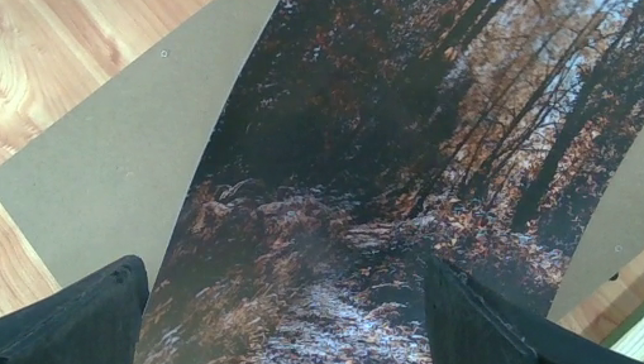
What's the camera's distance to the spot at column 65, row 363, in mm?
Roughly 94 mm.
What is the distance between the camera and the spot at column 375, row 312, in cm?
Roughly 32.9 cm.
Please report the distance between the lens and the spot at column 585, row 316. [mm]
Roughly 340 mm.
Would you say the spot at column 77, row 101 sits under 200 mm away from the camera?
No.
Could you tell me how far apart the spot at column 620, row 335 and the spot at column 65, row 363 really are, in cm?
Roughly 31.8 cm.
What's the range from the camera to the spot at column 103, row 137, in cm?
Roughly 35.7 cm.
